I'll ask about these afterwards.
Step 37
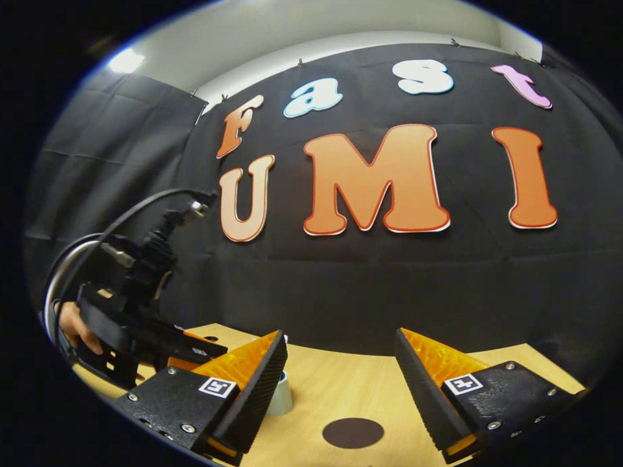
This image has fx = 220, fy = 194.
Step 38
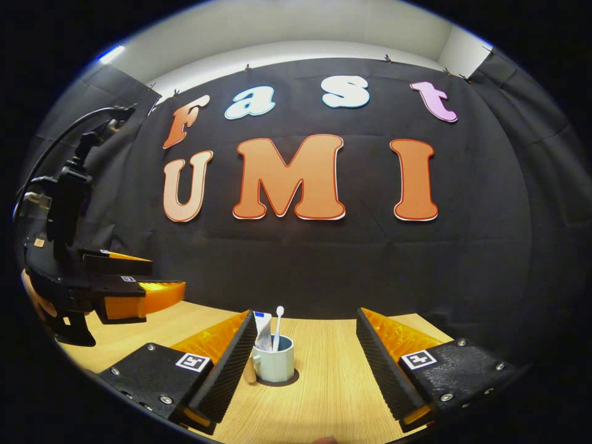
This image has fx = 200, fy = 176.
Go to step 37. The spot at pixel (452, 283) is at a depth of 381 millimeters.
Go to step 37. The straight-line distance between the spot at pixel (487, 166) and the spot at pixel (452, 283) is 313 millimeters.
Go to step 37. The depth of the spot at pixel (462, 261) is 372 millimeters.
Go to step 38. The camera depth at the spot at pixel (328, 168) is 559 millimeters.
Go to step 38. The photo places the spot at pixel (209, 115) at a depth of 694 millimeters.
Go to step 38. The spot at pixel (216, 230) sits 663 millimeters from the camera.
